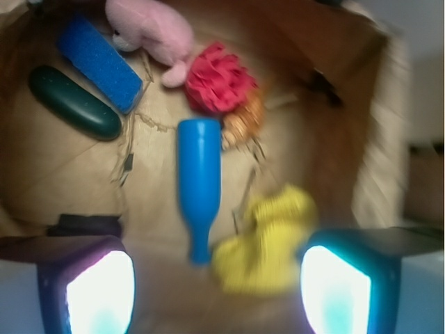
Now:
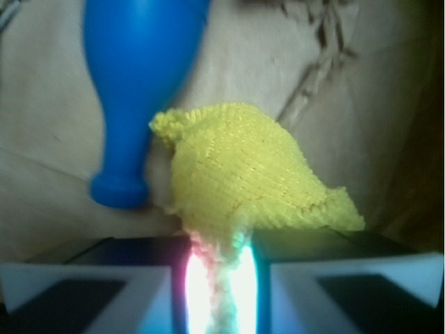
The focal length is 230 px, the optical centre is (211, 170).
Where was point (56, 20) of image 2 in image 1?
[147, 177]
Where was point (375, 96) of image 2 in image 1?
[284, 175]
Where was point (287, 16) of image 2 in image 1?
[239, 150]
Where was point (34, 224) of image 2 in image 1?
[150, 261]
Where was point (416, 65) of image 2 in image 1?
[303, 155]
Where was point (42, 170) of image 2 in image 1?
[151, 238]
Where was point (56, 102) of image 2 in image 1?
[154, 210]
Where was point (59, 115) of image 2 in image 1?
[156, 214]
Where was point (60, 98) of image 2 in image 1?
[155, 208]
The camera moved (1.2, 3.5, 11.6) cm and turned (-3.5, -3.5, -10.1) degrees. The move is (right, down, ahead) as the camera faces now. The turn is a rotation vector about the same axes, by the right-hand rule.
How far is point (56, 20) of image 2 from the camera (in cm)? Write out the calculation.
Match in image 1: (147, 177)
Lens distortion: too large to triangulate
Depth by eye ≈ 6.9 cm
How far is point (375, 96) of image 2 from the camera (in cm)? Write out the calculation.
Match in image 1: (284, 175)
Lens distortion: too large to triangulate
Depth by eye ≈ 9.0 cm
